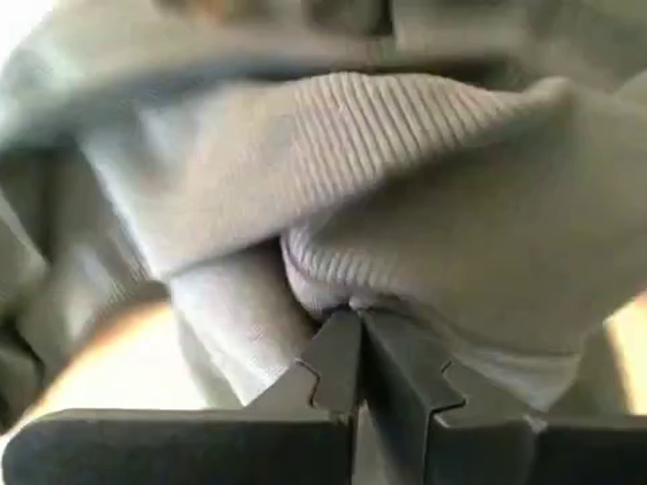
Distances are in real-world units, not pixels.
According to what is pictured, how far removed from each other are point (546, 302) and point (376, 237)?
5.7 cm

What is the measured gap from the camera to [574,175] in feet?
0.391

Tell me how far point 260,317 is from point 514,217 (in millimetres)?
73

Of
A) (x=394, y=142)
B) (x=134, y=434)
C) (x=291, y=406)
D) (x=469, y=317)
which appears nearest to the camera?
(x=134, y=434)

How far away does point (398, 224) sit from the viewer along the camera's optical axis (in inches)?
4.31

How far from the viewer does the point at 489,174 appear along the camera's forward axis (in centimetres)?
11.3

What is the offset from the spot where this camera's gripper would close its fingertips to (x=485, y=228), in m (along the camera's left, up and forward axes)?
(-0.036, 0.024, 0.008)

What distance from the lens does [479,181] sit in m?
0.113

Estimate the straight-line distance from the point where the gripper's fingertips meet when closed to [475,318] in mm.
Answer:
34

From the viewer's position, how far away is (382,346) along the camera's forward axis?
0.259 feet

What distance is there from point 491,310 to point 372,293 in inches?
1.49

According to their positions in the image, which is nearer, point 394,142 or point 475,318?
point 394,142

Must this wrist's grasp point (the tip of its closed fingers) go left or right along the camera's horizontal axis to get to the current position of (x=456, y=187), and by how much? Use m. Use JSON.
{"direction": "right", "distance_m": 0.026}

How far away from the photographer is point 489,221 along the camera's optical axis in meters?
0.118

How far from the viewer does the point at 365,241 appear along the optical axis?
10.7 centimetres

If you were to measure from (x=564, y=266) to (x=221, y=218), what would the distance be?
97mm

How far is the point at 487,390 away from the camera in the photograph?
0.062 metres

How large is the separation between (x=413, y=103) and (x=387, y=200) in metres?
0.023

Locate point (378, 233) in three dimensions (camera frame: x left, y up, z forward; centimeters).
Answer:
(-1.3, 0.2, 10.8)

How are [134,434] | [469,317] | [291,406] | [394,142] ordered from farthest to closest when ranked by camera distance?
[469,317] > [394,142] > [291,406] > [134,434]

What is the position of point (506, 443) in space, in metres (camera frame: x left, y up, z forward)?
(-0.016, -0.017, 0.037)

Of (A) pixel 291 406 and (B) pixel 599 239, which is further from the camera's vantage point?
(B) pixel 599 239

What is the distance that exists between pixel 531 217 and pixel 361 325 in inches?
2.47

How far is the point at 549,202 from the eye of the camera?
12.0cm

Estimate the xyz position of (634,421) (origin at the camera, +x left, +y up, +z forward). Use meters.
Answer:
(-0.025, -0.014, 0.035)

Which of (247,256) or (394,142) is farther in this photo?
(247,256)
